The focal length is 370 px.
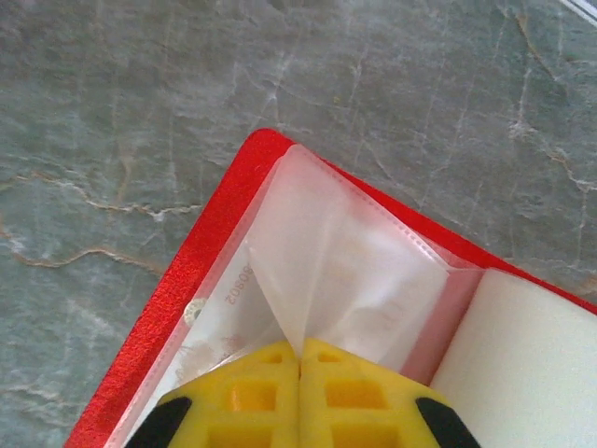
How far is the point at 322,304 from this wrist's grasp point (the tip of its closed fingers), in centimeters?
1.5

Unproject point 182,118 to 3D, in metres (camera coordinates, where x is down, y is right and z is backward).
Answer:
(-0.030, -0.035, -0.106)

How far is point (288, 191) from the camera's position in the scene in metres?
0.103

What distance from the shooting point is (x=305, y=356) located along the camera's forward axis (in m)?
0.080

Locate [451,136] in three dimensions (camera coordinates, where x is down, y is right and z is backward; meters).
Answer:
(-0.025, 0.044, -0.108)

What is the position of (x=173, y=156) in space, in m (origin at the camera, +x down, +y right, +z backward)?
(-0.019, -0.037, -0.105)

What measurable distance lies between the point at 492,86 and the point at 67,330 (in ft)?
0.465

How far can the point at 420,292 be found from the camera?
9.9cm

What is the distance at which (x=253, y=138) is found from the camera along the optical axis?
10.6 centimetres

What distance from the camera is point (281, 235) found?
0.101m

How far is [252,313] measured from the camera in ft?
0.322

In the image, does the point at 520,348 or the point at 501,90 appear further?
the point at 501,90

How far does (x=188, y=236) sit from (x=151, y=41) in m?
0.060

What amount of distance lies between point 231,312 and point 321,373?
35 mm

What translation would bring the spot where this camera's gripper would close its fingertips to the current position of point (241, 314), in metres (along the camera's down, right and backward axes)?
(-0.010, -0.017, -0.005)

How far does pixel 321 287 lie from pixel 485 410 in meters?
0.049

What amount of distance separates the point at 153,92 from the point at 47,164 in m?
0.037

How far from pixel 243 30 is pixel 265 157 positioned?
4.0 centimetres

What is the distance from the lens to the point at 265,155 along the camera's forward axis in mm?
105

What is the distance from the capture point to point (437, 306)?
3.90 inches

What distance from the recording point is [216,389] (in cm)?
6.7

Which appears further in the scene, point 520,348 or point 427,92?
point 427,92

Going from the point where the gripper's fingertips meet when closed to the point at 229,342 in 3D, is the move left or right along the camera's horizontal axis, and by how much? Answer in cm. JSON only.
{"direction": "left", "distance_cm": 2.0}

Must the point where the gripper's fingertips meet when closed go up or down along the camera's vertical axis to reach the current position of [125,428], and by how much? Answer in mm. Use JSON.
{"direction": "down", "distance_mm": 20}
